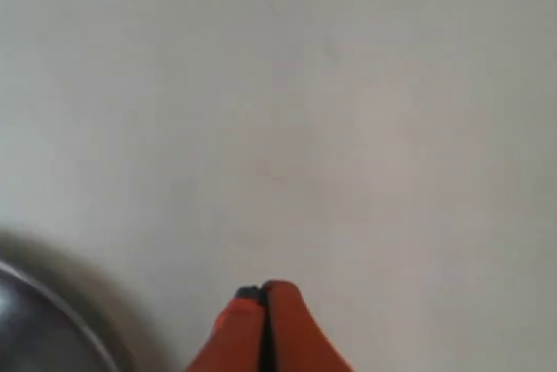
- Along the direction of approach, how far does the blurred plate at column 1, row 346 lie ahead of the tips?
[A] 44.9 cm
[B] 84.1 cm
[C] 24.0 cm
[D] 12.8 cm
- D
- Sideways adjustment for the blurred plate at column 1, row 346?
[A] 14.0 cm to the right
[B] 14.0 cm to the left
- B
